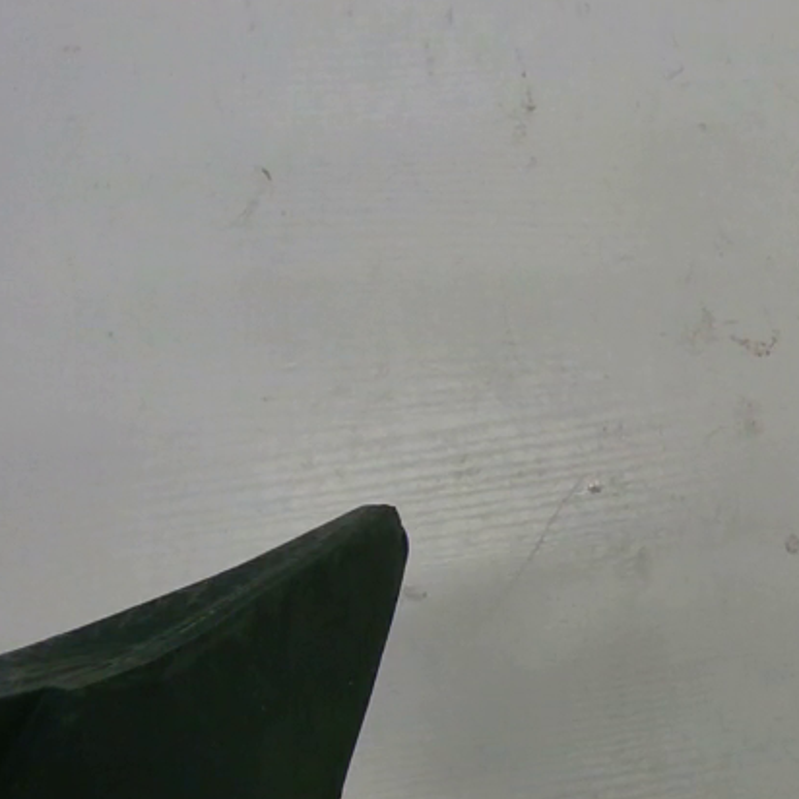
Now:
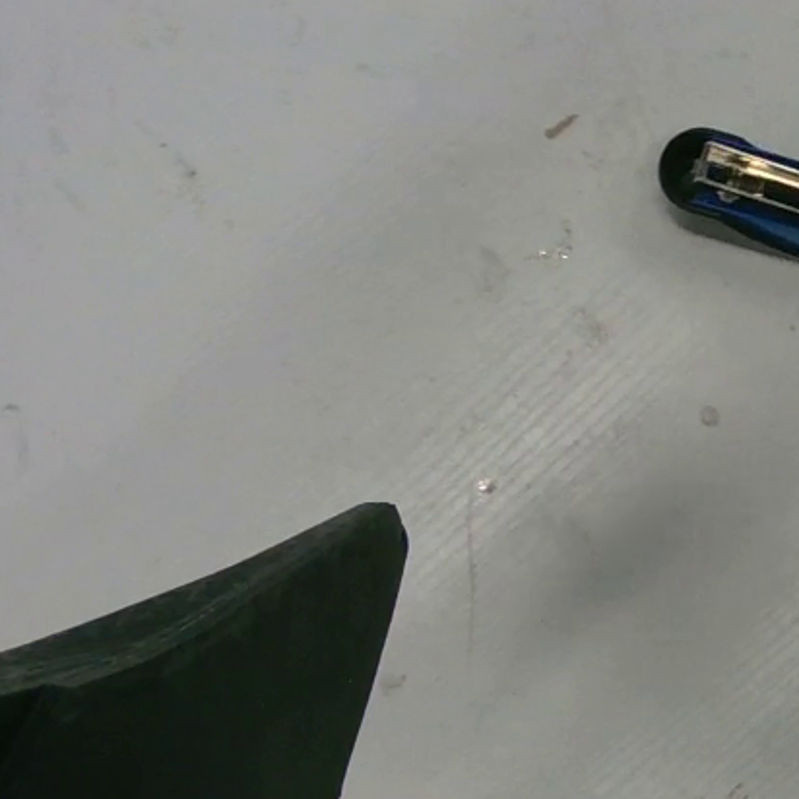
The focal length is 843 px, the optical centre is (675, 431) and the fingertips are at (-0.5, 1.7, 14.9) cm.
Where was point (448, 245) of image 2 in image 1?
[682, 289]
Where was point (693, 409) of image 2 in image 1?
[784, 531]
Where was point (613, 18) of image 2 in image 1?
out of view
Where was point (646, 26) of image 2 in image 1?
out of view
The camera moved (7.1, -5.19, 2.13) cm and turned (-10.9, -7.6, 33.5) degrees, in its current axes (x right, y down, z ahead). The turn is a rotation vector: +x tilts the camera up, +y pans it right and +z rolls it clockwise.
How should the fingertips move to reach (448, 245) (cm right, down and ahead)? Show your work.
In image 1: (682, 289)
Lens distortion: small
Corrected for the turn = (682, 289) rotated by (10.9, 7.6, -33.5) degrees = (660, 113)
Parallax in x = 660 - 448 = 212 px
Pixels from centre = 660 - 675 = -15 px
Depth = (focal length × move right - pixels from centre × move ahead) / parallax = (843 × 7.1 - (-15) × 2.13) / 212 = (5985.3 - (-31.95)) / 212 = 6017.25 / 212 = 28.4 cm
Right of the camera = (x - centre x) × depth / focal length = (448 - 675) × 28.4 / 843 = -7.6 cm
Down from the camera = (y - centre y) × depth / focal length = (245 - 431) × 28.4 / 843 = -6.3 cm
From the fingertips = (right, down, depth) - fingertips = (-7.6, -6.3, 28.4) - (-0.5, 1.7, 14.9) = (-7.1, -8.0, 13.5) cm
Between the fingers? no
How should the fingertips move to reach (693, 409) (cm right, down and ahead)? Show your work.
In image 1: (784, 531)
Lens distortion: small
Corrected for the turn = (784, 531) rotated by (10.9, 7.6, -33.5) degrees = (887, 268)
Parallax in x = 887 - 693 = 194 px
Pixels from centre = 887 - 675 = 212 px
Depth = (focal length × move right - pixels from centre × move ahead) / parallax = (843 × 7.1 - 212 × 2.13) / 194 = (5985.3 - 451.56) / 194 = 5533.74 / 194 = 28.5 cm
Right of the camera = (x - centre x) × depth / focal length = (693 - 675) × 28.5 / 843 = 0.6 cm
Down from the camera = (y - centre y) × depth / focal length = (409 - 431) × 28.5 / 843 = -0.7 cm
From the fingertips = (right, down, depth) - fingertips = (0.6, -0.7, 28.5) - (-0.5, 1.7, 14.9) = (1.1, -2.4, 13.6) cm
Between the fingers? no
